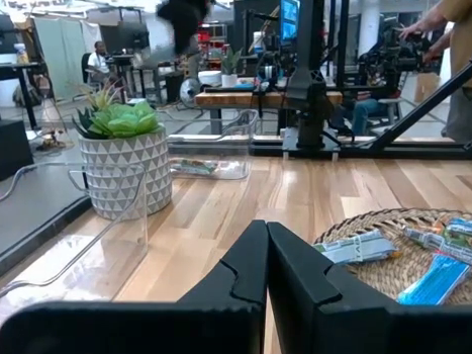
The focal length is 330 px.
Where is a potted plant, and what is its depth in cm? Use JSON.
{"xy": [122, 135], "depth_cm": 46.2}
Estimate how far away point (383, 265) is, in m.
0.37
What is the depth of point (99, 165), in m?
0.47
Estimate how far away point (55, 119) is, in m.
4.92
